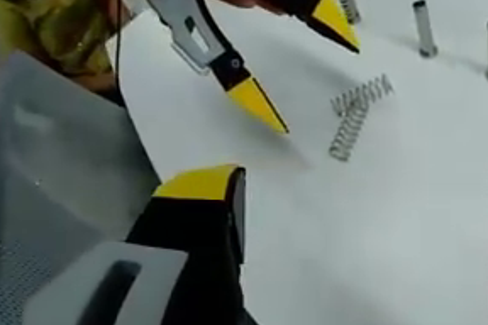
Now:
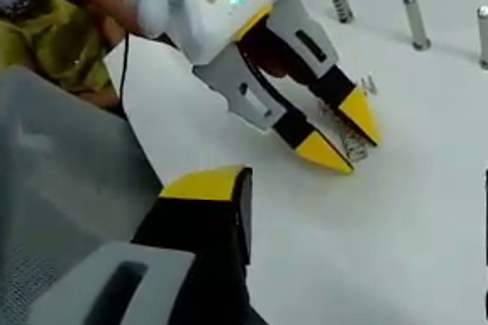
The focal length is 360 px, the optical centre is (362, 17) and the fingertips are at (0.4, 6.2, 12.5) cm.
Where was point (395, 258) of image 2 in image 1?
[391, 259]
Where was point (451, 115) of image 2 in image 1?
[455, 126]
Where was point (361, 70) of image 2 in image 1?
[367, 71]
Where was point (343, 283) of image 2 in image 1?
[334, 283]
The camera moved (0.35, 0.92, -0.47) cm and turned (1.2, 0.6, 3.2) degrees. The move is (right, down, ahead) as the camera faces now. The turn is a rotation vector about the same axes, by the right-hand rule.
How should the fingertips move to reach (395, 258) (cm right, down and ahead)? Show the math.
In image 1: (391, 259)
Lens distortion: too large to triangulate
Depth ≈ 19.1 cm
Right of the camera ≈ 2.1 cm
Down from the camera ≈ 15.3 cm
From the fingertips = (right, down, depth) - fingertips = (2.1, 15.3, 19.1) - (0.4, 6.2, 12.5) = (1.7, 9.1, 6.6) cm
Is that point where the fingertips would close? no
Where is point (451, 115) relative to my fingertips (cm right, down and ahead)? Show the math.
In image 1: (455, 126)
Lens distortion: small
With the camera's turn undone = (455, 126) rotated by (-1.2, -0.6, -3.2) degrees = (458, 129)
Parallax in y = 129 - 115 = 14 px
Pixels from centre = 129 - 17 = 112 px
Depth = (focal length × move down - pixels from centre × move ahead) / parallax = (360 × 0.92 - 112 × (-0.47)) / 14 = (331.2 - (-52.64)) / 14 = 383.84 / 14 = 27.4 cm
Right of the camera ≈ 7.1 cm
Down from the camera ≈ 7.9 cm
From the fingertips = (right, down, depth) - fingertips = (7.1, 7.9, 27.4) - (0.4, 6.2, 12.5) = (6.7, 1.7, 14.9) cm
Is that point where the fingertips would close? no
